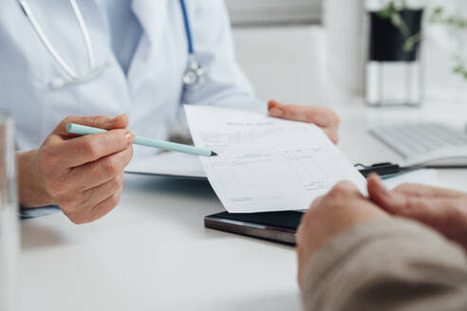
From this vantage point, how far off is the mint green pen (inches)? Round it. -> 29 inches.
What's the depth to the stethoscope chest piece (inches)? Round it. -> 46 inches.
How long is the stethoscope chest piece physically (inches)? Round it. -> 2 inches.
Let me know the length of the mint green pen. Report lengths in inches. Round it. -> 6 inches.
